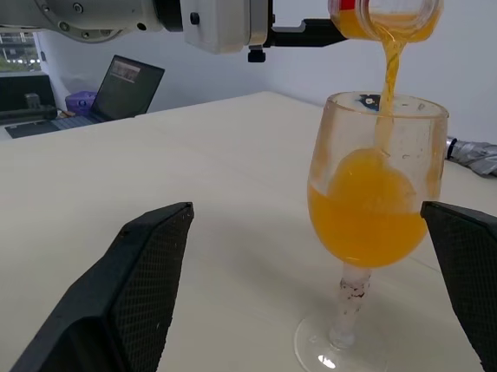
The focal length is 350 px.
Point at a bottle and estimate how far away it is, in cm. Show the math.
Pixel: (370, 4)
Endpoints: (329, 7), (441, 7)
Size in the image = 441 − 329 = 112 px
Actual size ≈ 5.0 cm
Distance from the camera = focal length × actual size / size in the image = 350 × 5.0 / 112 = 15.6 cm
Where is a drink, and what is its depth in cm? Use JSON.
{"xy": [367, 223], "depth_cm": 16.1}
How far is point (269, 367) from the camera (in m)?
0.227
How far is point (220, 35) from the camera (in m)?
0.158
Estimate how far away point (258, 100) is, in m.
0.868
